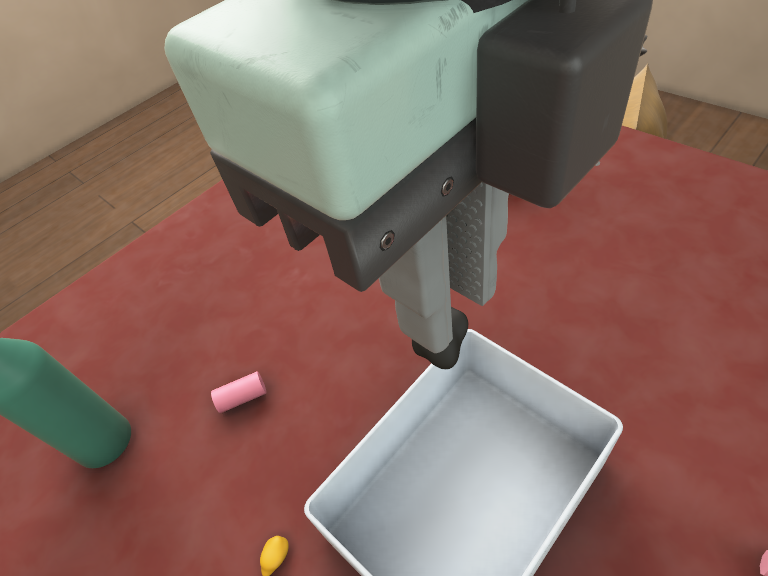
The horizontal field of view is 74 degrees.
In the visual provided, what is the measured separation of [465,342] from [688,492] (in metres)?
0.231

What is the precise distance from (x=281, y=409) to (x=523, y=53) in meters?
0.509

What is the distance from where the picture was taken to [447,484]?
1.561 ft

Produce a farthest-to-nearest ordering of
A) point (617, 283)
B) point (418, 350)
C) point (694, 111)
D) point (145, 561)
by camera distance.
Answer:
1. point (694, 111)
2. point (617, 283)
3. point (145, 561)
4. point (418, 350)

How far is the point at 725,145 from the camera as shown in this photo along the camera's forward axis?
1.809 metres

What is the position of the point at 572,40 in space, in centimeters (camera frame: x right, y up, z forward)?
(3.3, 4.4, 9.1)

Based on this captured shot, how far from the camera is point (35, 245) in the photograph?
1.961 metres

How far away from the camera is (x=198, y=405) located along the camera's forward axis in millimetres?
568

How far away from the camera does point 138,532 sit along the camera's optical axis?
0.489m

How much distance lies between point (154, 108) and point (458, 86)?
109.92 inches

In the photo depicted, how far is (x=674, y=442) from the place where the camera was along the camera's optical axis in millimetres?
477

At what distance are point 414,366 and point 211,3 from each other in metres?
2.695

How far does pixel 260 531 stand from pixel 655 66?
2.230 metres

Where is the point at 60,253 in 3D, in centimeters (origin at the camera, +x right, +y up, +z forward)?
(-120.5, 12.9, 191.2)

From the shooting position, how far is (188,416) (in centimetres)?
56.1

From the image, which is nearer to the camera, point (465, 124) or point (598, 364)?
point (465, 124)

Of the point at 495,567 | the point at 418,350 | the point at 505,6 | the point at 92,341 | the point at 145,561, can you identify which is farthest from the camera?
the point at 92,341

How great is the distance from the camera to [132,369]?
611 mm

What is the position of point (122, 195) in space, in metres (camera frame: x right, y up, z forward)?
(-1.066, 0.377, 2.091)

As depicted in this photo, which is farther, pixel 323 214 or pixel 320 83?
pixel 323 214

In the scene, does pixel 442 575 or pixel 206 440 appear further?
pixel 206 440

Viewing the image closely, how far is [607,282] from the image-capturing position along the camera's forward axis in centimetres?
60.1

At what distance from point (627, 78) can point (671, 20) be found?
7.330 feet
